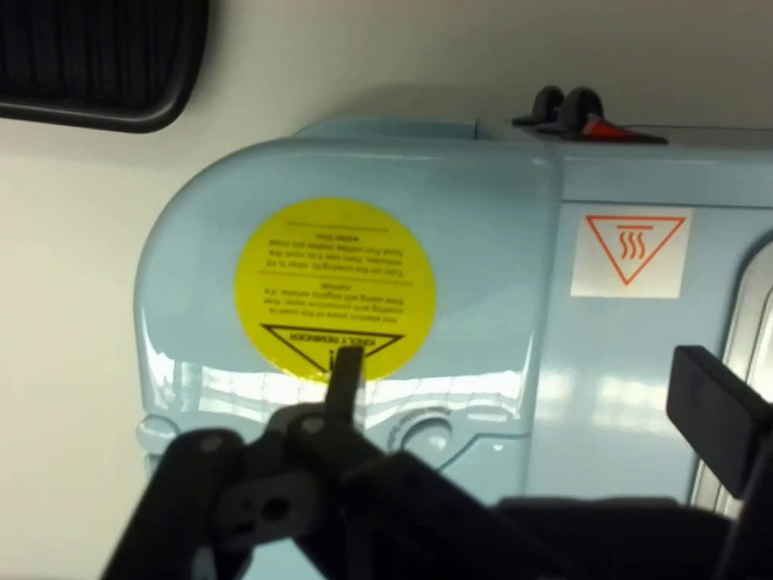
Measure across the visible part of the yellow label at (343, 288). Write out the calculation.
Actual size ≈ 6.9 cm
Edges: (233, 294), (434, 284)
Size in the image = √((434 - 233)² + (294 - 284)²) = 201 px
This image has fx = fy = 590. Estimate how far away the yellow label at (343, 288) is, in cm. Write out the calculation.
Depth = focal length · actual size / size in the image = 590 · 6.9 / 201 = 20.3 cm
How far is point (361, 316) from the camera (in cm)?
20.1
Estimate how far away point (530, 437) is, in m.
0.21
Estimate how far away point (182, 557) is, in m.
0.08
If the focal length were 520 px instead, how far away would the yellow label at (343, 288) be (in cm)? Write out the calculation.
Depth = focal length · actual size / size in the image = 520 · 6.9 / 201 = 17.9 cm
